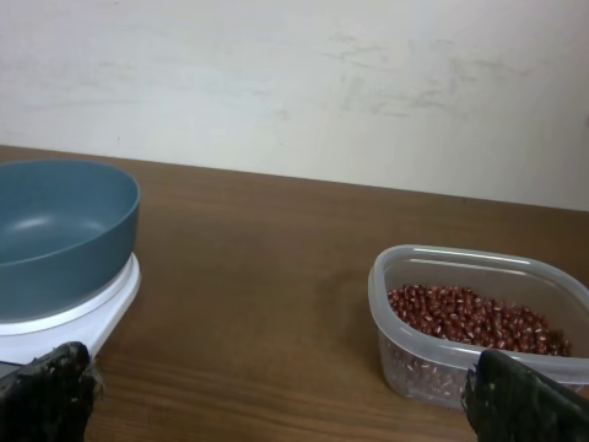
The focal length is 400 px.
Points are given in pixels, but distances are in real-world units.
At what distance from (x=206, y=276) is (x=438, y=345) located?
237 millimetres

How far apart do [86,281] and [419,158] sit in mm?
481

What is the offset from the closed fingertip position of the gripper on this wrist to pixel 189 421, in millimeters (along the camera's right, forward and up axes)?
(-67, 167, -99)

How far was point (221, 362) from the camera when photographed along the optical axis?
30.6 cm

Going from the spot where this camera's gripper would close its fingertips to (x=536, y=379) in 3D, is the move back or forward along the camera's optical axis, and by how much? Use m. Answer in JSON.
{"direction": "back", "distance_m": 0.020}

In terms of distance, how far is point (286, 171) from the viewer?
2.066 ft

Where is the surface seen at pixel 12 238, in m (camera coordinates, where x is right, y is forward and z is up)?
(-0.252, 0.348, -0.016)

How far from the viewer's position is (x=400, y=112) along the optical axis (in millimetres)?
568

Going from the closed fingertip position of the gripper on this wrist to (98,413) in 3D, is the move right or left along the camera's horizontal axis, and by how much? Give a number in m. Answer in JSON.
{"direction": "left", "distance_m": 0.128}

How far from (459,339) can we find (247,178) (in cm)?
41.0

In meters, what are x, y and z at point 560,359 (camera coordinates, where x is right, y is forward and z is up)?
(0.156, 0.235, -0.081)

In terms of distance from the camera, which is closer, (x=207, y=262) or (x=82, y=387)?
(x=82, y=387)

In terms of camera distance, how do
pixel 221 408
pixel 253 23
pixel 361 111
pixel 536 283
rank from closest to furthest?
pixel 221 408, pixel 536 283, pixel 253 23, pixel 361 111

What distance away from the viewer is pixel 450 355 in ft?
0.774

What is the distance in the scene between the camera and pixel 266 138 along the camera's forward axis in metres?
0.608

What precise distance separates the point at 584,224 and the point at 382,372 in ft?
1.452

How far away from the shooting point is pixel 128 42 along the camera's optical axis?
1.847 feet

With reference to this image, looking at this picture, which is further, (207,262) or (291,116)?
(291,116)

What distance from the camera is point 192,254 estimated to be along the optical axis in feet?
1.403

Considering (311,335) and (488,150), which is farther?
(488,150)

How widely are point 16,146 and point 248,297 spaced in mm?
550

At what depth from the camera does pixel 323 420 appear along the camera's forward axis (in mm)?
271

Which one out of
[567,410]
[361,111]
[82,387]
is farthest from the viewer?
[361,111]

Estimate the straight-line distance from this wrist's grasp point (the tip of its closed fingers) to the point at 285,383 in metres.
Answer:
0.218

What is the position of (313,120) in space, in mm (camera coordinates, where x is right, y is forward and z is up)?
(28, 588, 147)

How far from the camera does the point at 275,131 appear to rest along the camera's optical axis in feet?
1.975

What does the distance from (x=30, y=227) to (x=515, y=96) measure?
59.9cm
